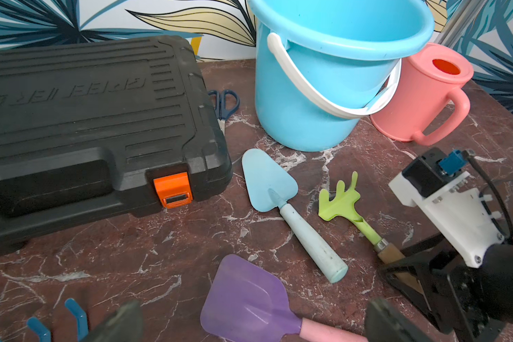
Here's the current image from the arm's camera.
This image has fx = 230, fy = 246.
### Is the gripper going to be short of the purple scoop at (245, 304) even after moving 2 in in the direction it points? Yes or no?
yes

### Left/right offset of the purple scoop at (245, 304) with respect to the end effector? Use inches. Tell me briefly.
Probably 0.3 in left.

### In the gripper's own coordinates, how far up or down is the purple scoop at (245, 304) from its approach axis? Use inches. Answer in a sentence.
It's 5.5 in down in the gripper's frame.

